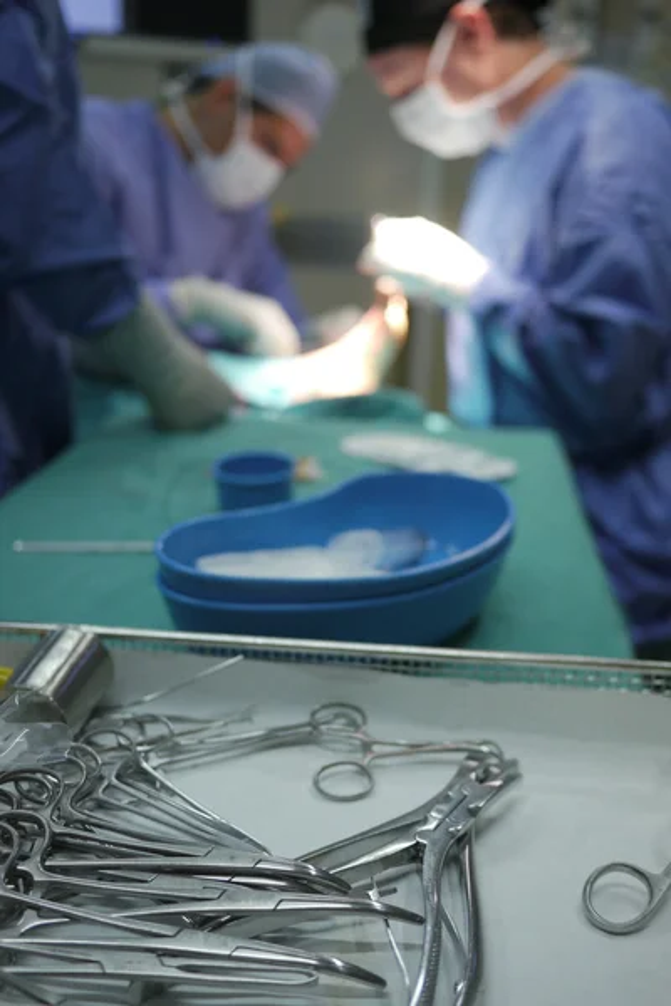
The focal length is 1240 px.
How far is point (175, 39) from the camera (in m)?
2.02
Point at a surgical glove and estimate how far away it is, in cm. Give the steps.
Position in the image: (161, 369)
Endpoints: (111, 329), (220, 420)
Apparent span = sqrt((220 - 111)^2 + (420 - 329)^2) = 142 px
Real span ≈ 15.0 cm
Depth = focal length * real span / apparent span = 1240 * 15.0 / 142 = 131.0 cm
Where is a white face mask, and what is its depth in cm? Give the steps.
Position in the image: (455, 116)
Endpoints: (401, 134), (559, 59)
Apparent span = sqrt((559 - 401)^2 + (134 - 59)^2) = 175 px
Real span ≈ 22.0 cm
Depth = focal length * real span / apparent span = 1240 * 22.0 / 175 = 155.9 cm
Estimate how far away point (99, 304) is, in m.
1.19
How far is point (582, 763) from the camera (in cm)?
81.7
